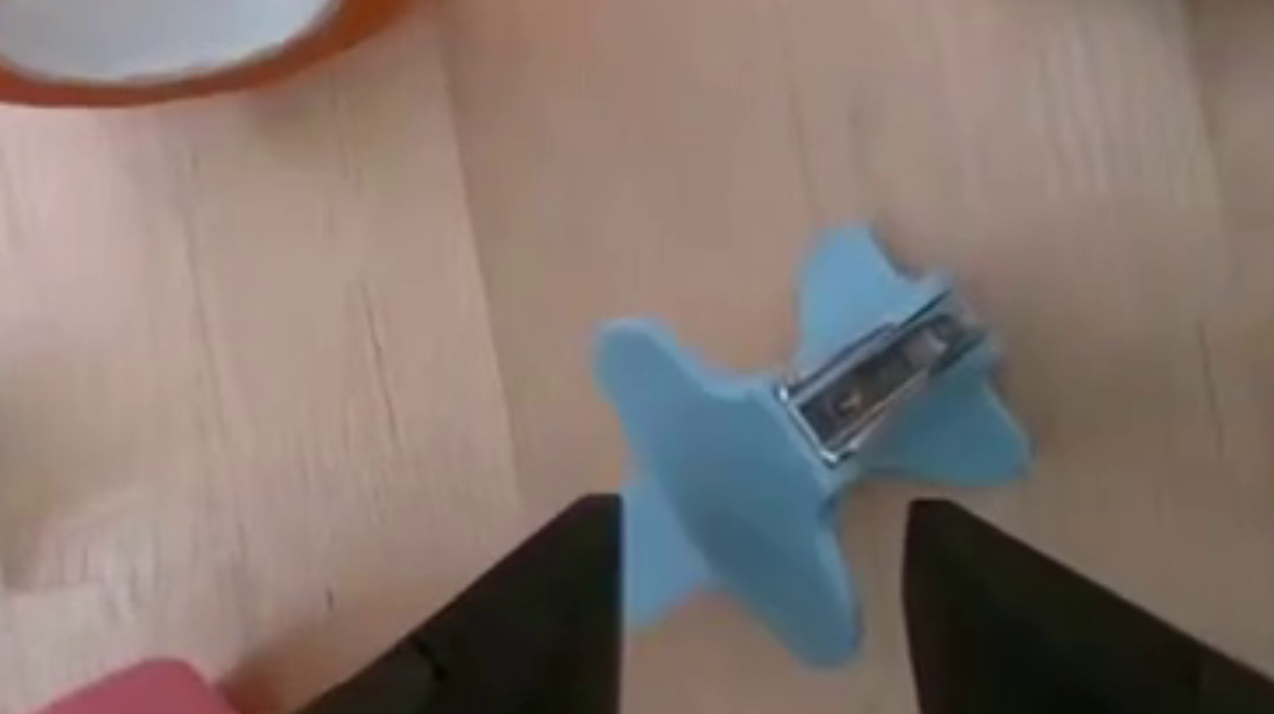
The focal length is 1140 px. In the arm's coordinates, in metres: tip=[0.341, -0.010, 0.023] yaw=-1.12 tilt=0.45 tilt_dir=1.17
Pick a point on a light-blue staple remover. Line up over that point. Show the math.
Light-blue staple remover: pixel (803, 446)
Where the gripper would land: (789, 544)
Offset right in the picture ≈ 0.002 m
Offset up in the picture ≈ 0.010 m
Picture right, in the arm's axes = (cos(yaw), sin(yaw)) = (cos(-1.12), sin(-1.12)) = (0.436, -0.900)
Picture up, in the arm's axes = (-sin(yaw), cos(yaw)) = (0.900, 0.436)
Move = offset right × picture right + offset up × picture up = 0.002 × (0.436, -0.900) + 0.010 × (0.900, 0.436) = (0.010, 0.003) m
Target = tip + move = (0.341, -0.010) + (0.010, 0.003) = (0.351, -0.007) m
Distance to move = √(0.010² + 0.003²) = 0.010 m
Already lined up (within 0.02 m)? 0.010 < 0.02, so yes
